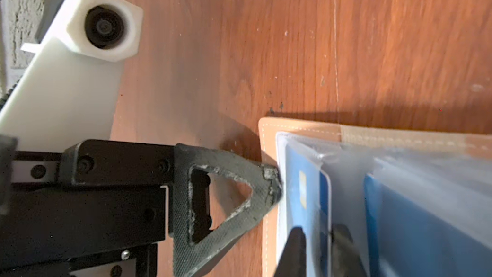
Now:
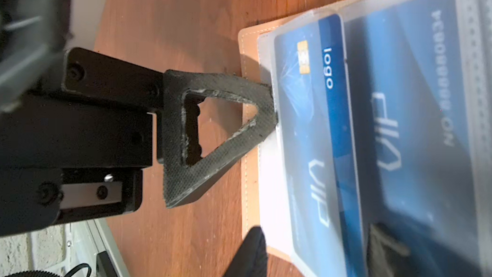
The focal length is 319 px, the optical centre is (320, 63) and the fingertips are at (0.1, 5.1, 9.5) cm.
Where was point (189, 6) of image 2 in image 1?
[209, 70]
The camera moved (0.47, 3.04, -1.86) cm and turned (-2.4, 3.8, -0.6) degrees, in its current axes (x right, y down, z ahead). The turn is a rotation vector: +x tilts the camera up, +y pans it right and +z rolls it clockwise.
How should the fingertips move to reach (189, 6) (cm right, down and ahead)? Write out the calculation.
Match in image 1: (209, 70)
Lens distortion: small, but non-square pixels can throw off triangulation
Depth by eye ≈ 21.4 cm
Right of the camera ≈ -8.7 cm
Down from the camera ≈ -3.6 cm
Offset = (right, down, depth) - fingertips = (-8.7, -3.6, 21.4) - (0.1, 5.1, 9.5) = (-8.8, -8.7, 11.9) cm
Between the fingers? no
